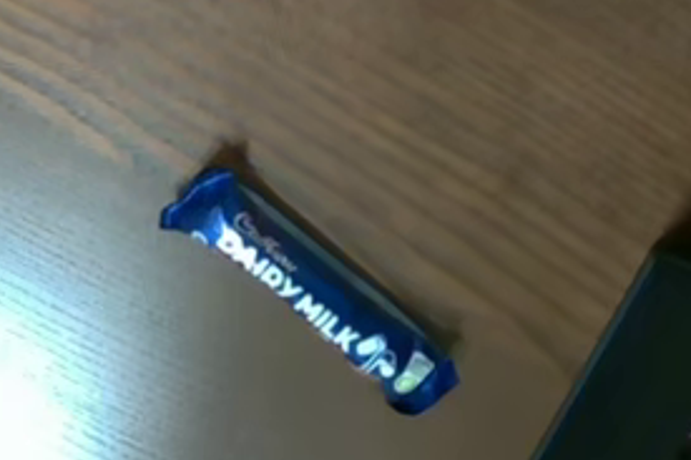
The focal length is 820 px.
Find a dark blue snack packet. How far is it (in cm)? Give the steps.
Location: (222, 212)
Endpoints: (186, 190), (444, 390)
Apparent size = √((444 - 186)² + (390 - 190)²) = 326 px
Actual size ≈ 14.1 cm
Distance = focal length · actual size / apparent size = 820 · 14.1 / 326 = 35.5 cm
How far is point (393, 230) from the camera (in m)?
0.367
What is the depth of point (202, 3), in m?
0.350
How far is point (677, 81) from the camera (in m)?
0.367
